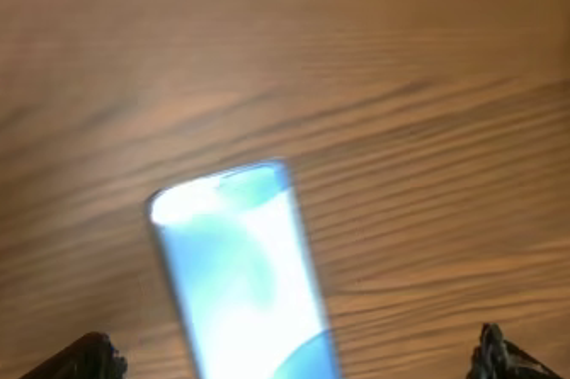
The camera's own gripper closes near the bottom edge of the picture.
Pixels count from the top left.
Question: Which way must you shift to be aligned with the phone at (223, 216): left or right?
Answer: From what I can see, left.

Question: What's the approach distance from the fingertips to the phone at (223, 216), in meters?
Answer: The phone at (223, 216) is 0.183 meters ahead.

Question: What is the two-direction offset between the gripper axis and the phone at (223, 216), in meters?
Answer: Go 0.042 meters to the left and 0.082 meters down.

